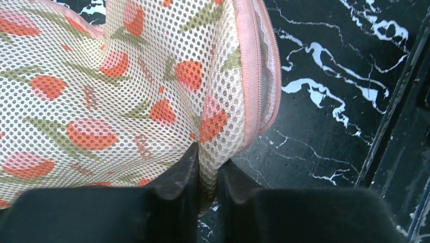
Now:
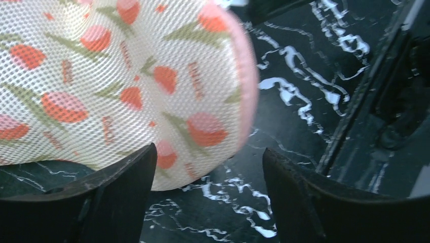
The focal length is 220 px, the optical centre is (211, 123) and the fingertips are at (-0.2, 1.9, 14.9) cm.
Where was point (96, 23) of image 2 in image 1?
[112, 49]
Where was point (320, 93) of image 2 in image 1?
[356, 91]
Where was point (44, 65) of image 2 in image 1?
[66, 93]
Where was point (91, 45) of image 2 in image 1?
[111, 72]
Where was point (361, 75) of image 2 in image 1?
[402, 64]
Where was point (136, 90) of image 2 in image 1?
[165, 103]
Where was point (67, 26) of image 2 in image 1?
[84, 56]
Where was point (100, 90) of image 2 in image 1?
[128, 111]
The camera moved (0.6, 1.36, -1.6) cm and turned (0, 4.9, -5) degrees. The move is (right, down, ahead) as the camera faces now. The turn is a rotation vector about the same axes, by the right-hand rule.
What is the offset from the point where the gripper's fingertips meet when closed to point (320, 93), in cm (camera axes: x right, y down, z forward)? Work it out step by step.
In image 1: (356, 91)
Lens distortion: small
Corrected for the turn = (356, 91) rotated by (0, -4.9, 5) degrees = (332, 104)
Parallax in x = 332 - 320 = 12 px
Pixels from centre = 332 - 211 = 121 px
Depth = (focal length × move right - pixels from centre × move ahead) / parallax = (220 × 0.6 - 121 × (-1.6)) / 12 = (132 - (-193.6)) / 12 = 325.6 / 12 = 27.1 cm
Right of the camera ≈ 13.6 cm
Down from the camera ≈ -3.7 cm
Offset = (right, down, depth) - fingertips = (13.6, -3.7, 27.1) - (-0.2, 1.9, 14.9) = (13.8, -5.6, 12.2) cm
Is that point where the fingertips would close? no
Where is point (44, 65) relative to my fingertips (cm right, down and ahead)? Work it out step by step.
In image 1: (66, 93)
Lens distortion: too large to triangulate
Estimated depth ≈ 16.4 cm
Right of the camera ≈ -12.6 cm
Down from the camera ≈ -4.4 cm
Offset = (right, down, depth) - fingertips = (-12.6, -4.4, 16.4) - (-0.2, 1.9, 14.9) = (-12.4, -6.3, 1.5) cm
Is that point where the fingertips would close? no
